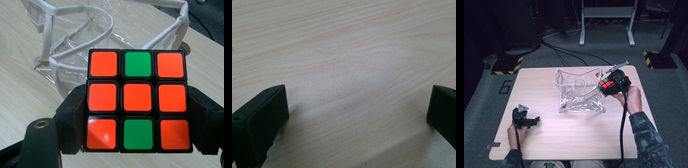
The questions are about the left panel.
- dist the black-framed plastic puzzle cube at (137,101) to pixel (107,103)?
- 16 mm
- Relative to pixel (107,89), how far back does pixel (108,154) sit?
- 200 mm
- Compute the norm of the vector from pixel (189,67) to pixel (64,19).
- 343 mm
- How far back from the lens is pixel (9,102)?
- 315 mm
